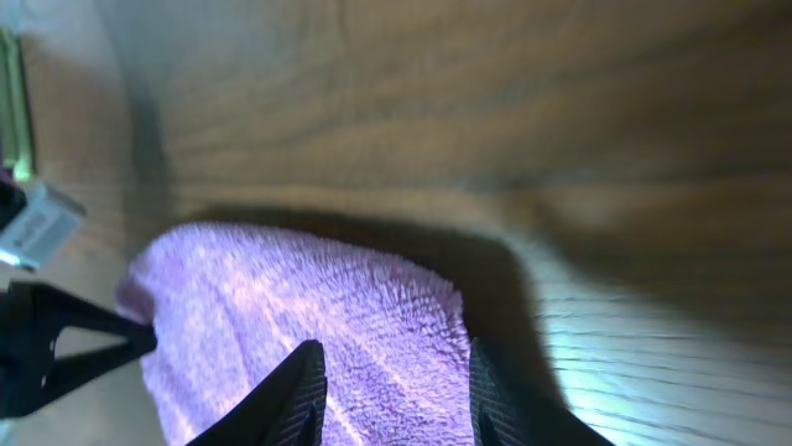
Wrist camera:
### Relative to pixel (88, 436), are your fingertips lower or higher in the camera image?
higher

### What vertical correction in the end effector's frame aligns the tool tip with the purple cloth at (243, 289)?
38 millimeters down

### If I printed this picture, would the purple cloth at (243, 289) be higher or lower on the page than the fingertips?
higher

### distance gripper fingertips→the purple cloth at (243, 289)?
120 millimeters

